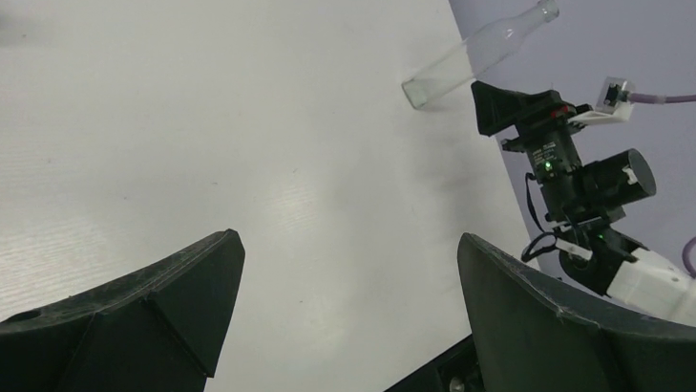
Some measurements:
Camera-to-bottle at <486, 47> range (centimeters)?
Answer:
58.9 cm
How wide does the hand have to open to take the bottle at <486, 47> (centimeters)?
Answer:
5.3 cm
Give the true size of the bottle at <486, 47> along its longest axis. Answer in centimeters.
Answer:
26.2 cm
